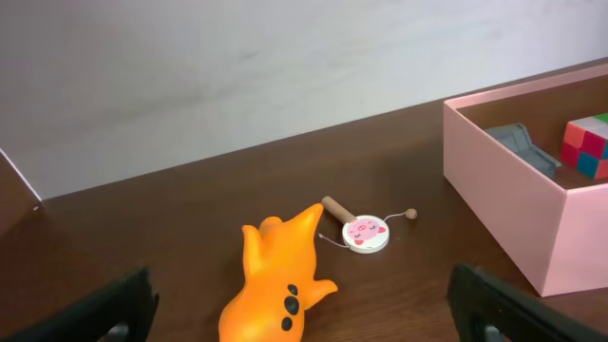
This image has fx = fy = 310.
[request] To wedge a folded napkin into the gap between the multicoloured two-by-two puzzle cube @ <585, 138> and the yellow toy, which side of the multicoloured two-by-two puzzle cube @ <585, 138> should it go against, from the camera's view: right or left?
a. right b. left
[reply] b. left
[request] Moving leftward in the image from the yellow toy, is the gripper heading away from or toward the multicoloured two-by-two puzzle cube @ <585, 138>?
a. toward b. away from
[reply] b. away from
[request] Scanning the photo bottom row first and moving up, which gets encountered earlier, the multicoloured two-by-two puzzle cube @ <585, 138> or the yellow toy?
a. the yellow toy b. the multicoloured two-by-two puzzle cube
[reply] a. the yellow toy
